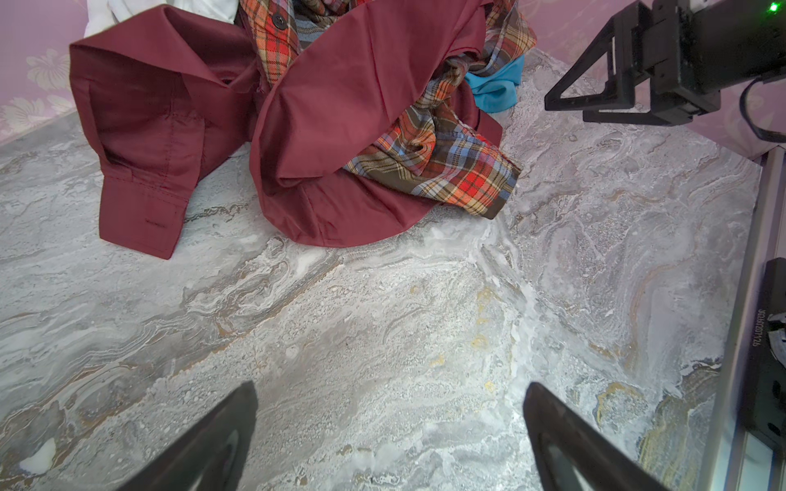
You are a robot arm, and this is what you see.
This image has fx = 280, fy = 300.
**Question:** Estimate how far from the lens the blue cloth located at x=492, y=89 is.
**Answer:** Somewhere near 14.7in.

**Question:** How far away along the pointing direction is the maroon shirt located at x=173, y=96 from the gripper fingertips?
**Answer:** About 7.8in along the axis.

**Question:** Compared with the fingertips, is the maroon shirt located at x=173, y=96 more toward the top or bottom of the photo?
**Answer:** The maroon shirt located at x=173, y=96 is nearer the top of the photo than the fingertips.

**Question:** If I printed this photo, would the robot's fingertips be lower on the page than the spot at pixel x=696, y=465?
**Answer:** No.

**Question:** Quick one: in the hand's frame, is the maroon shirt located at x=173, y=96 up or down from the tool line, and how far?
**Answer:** The TCP, moving up or down in the end effector's frame to center on the maroon shirt located at x=173, y=96, needs to go 3.4in up.

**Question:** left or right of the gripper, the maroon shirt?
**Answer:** Easy: left.

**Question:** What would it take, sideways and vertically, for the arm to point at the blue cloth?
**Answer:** The move is 5.7in to the right and 3.6in up.

